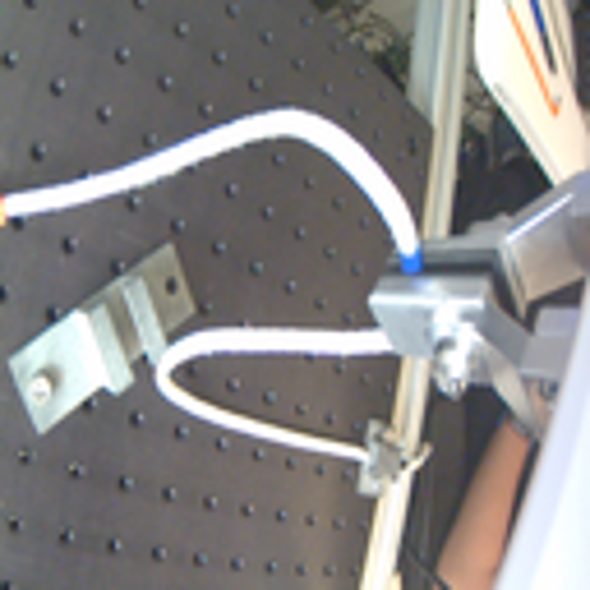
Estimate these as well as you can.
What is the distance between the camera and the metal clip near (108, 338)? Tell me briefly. I'd say 0.191 meters.
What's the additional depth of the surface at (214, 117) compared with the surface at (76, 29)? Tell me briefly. It's 0.048 meters deeper.
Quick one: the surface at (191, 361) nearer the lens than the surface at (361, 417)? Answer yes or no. yes
